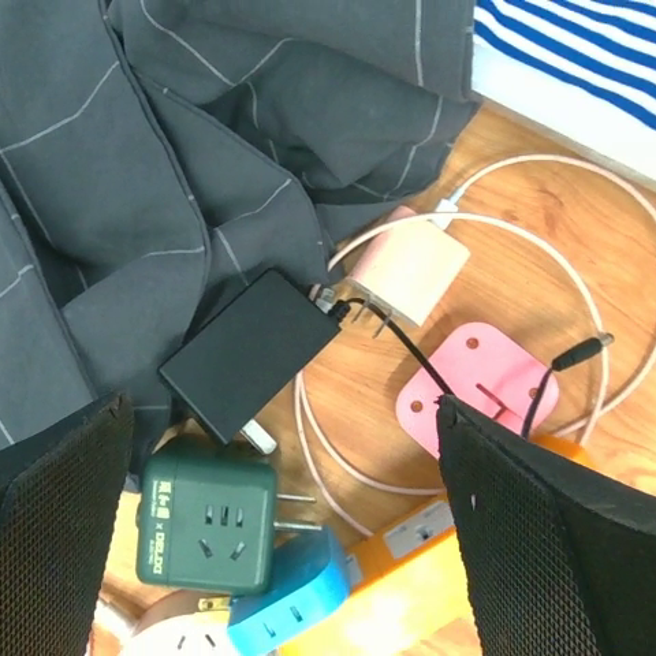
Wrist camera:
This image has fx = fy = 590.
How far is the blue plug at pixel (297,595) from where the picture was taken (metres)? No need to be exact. About 0.24 metres.
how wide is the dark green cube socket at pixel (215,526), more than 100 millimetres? No
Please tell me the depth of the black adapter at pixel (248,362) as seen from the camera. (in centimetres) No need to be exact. That's 25 centimetres.
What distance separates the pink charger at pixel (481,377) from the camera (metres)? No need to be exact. 0.27 metres, roughly.
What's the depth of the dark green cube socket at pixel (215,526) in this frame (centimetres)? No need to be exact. The dark green cube socket at pixel (215,526) sits about 24 centimetres away.
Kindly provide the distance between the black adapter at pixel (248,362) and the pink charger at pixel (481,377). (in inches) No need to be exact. roughly 4 inches
